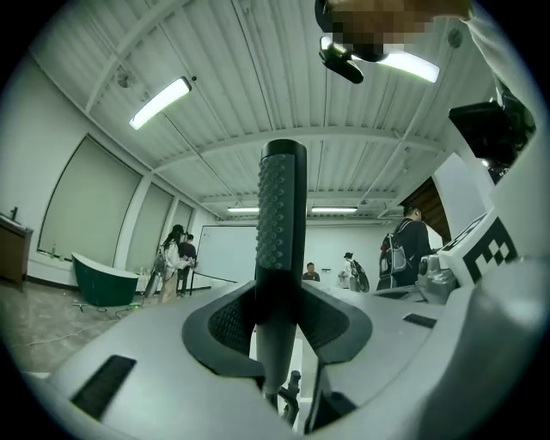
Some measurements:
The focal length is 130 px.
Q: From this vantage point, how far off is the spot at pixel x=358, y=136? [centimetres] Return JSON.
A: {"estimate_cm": 200.6}
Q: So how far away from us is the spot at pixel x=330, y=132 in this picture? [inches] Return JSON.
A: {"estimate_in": 82.4}
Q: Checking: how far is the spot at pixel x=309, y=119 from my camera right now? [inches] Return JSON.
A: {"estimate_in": 81.7}
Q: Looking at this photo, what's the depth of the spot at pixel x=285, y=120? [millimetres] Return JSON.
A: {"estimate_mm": 2152}
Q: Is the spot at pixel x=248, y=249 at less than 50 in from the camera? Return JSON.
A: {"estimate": false}
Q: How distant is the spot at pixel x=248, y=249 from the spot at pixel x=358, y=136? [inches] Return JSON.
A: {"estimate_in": 124.3}
